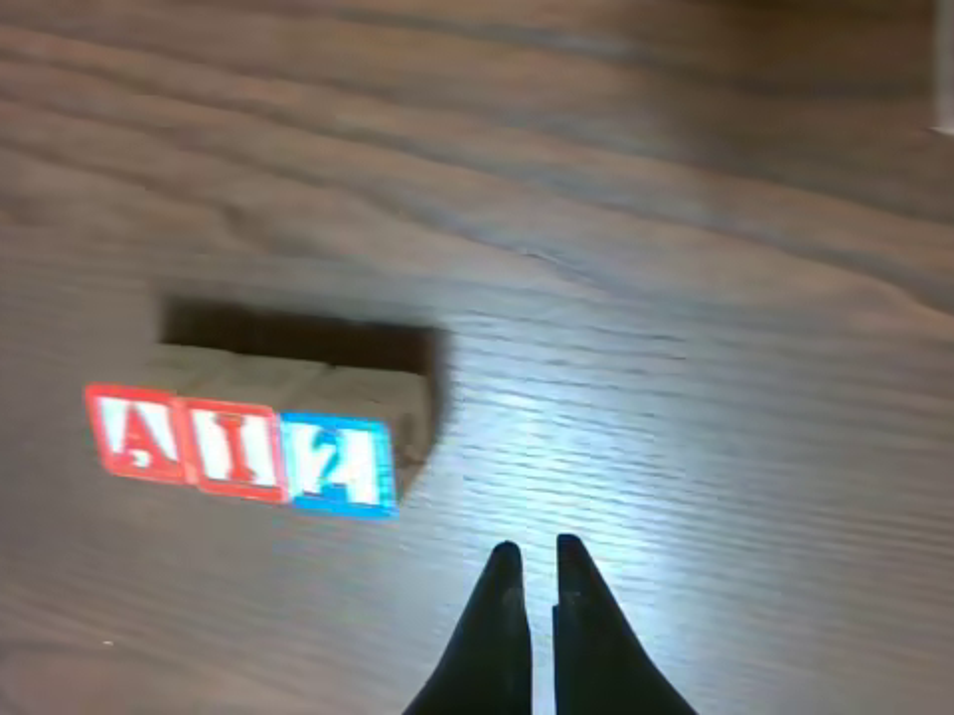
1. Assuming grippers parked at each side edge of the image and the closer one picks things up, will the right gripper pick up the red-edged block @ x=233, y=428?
no
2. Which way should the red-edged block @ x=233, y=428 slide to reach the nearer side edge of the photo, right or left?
left
